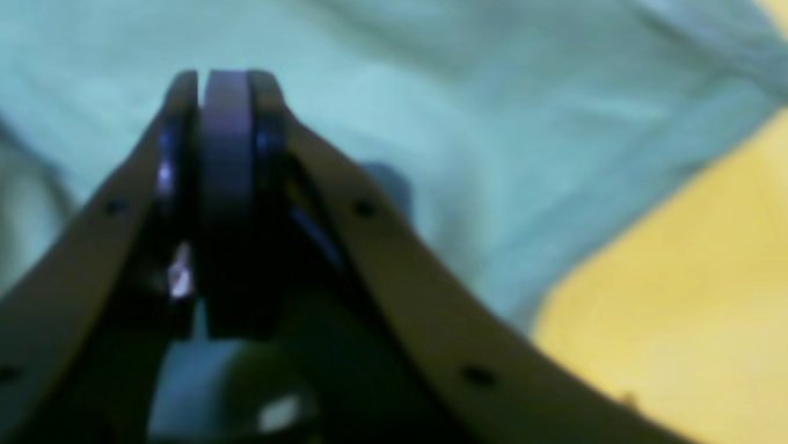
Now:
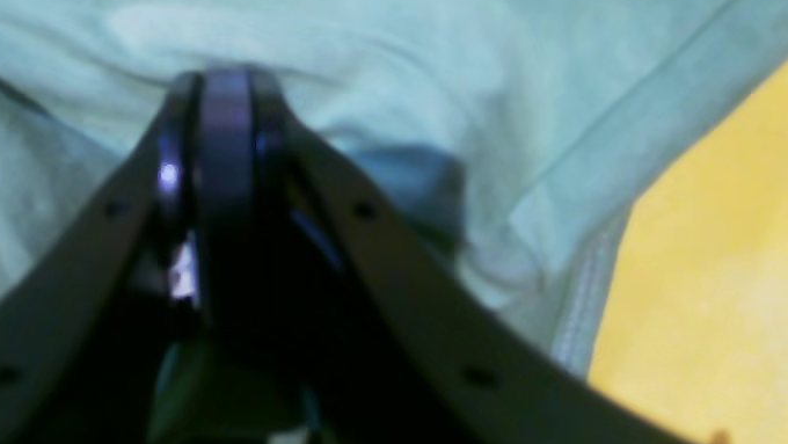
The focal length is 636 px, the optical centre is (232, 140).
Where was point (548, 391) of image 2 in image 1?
on the gripper
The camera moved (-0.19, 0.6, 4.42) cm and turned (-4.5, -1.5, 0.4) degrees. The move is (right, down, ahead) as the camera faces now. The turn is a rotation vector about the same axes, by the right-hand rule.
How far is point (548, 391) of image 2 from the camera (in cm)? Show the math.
In image 1: it moves with the camera, so can't triangulate
Estimated depth ≈ 5.6 cm
